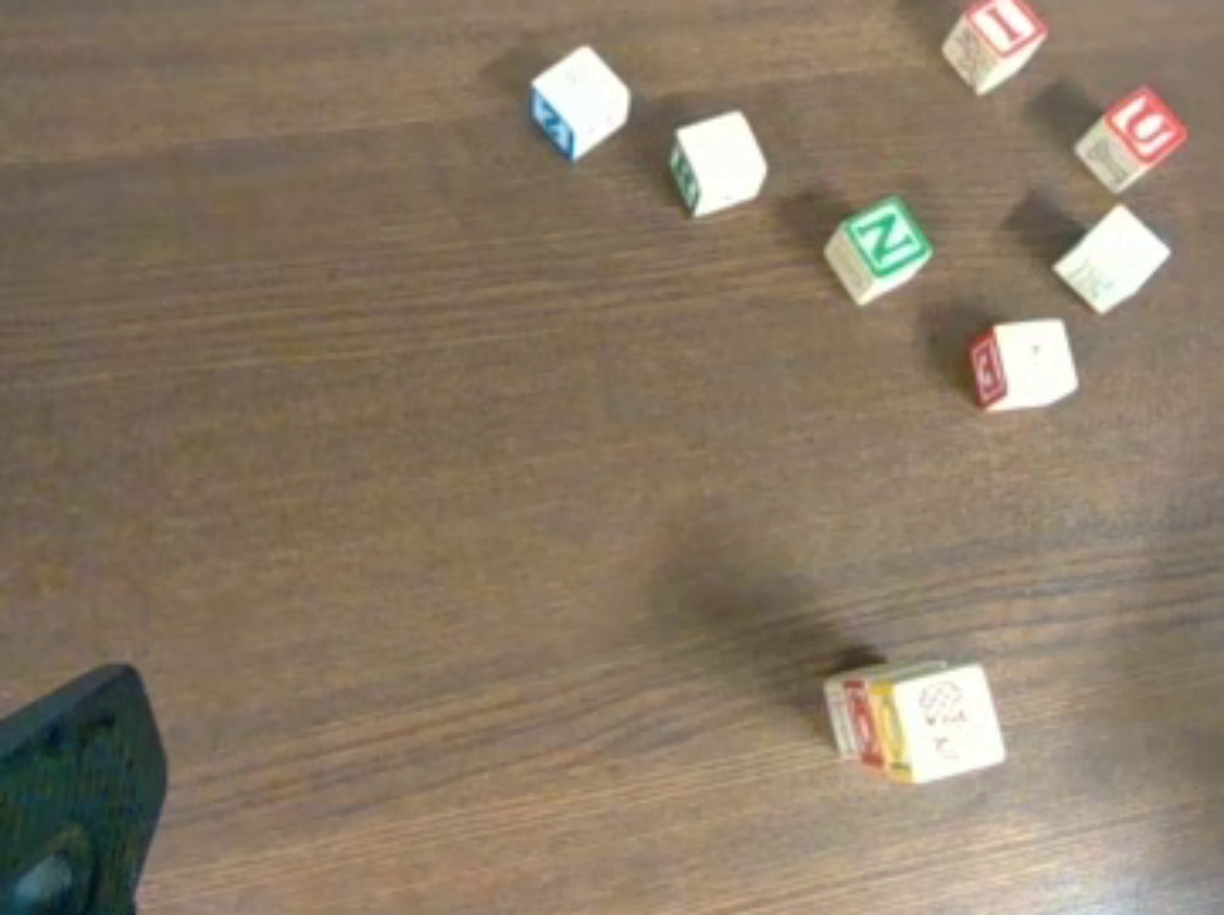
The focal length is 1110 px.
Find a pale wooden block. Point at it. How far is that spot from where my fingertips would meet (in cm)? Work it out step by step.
Where the fingertips would meet: pixel (697, 721), depth ≈ 9.5 cm
Pale wooden block: pixel (995, 38), depth ≈ 50.5 cm
Ahead = object depth - fingertip depth = 50.5 - 9.5 = 41.0 cm
Right of the fingertips ≈ 13.2 cm
Down from the fingertips ≈ -16.8 cm
Distance = √(ahead² + right² + down²) = √(41.0² + 13.2² + (-16.8)²) = 46.2 cm
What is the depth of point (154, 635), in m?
0.404
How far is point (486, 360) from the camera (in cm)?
45.5
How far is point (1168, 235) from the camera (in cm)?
52.1
